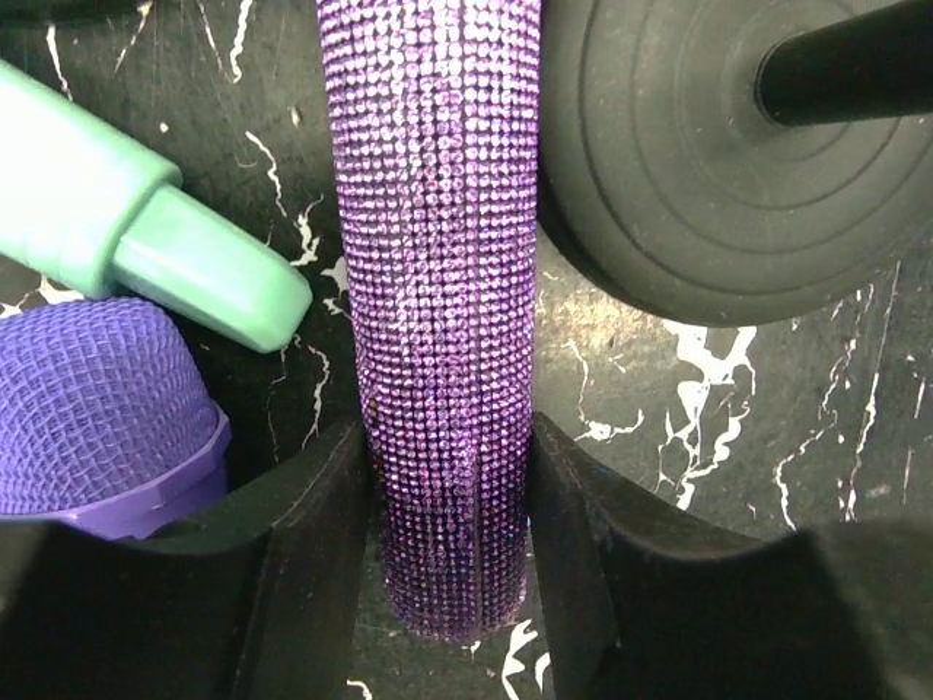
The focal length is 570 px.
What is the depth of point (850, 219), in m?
0.131
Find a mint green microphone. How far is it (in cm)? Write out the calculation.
Position in the image: (147, 219)
Opposite edges: (88, 295), (168, 161)
Apparent size = sqrt((168 - 88)^2 + (295 - 161)^2) = 156 px
Actual size: about 3.0 cm
Depth = focal length * actual size / apparent size = 570 * 3.0 / 156 = 11.0 cm
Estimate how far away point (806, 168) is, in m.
0.125
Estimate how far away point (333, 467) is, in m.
0.101
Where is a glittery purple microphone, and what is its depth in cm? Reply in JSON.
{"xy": [439, 292], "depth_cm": 10.1}
